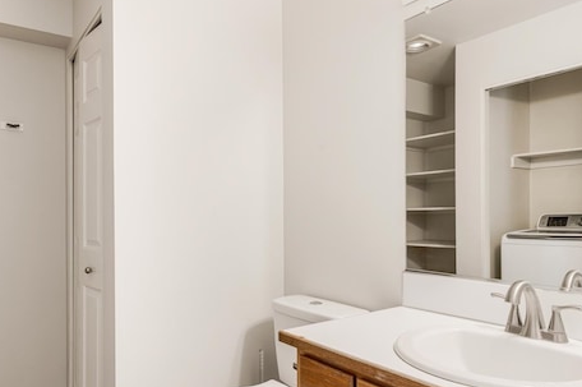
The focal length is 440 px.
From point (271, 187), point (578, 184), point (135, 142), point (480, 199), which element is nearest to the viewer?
point (578, 184)

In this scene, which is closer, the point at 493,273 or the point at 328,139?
the point at 493,273

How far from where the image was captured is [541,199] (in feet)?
4.26

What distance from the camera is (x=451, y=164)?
5.13 feet

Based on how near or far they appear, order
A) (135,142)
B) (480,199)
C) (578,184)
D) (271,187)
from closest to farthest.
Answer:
(578,184), (480,199), (135,142), (271,187)

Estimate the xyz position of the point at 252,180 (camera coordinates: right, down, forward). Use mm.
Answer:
(-197, -62, 2183)

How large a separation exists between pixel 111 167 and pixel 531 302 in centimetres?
153

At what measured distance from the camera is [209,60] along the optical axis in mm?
2057

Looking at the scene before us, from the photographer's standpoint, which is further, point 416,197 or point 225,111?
point 225,111

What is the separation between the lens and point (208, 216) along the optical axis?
201 cm

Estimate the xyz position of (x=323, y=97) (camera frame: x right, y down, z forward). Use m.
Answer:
(0.15, -0.44, 2.07)

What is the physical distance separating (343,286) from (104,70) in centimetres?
140

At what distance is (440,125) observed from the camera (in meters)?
1.60

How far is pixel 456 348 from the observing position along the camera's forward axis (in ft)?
4.10

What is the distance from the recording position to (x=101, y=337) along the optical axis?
1.88 metres

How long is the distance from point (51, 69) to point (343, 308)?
7.25ft

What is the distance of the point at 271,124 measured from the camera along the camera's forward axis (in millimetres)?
2277

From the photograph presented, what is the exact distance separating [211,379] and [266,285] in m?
0.52

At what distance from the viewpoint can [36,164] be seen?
251cm

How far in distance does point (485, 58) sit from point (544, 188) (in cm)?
47

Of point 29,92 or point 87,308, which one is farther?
point 29,92

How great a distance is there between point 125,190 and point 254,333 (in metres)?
0.95

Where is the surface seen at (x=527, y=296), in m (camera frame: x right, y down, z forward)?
(0.62, 0.27, 1.18)
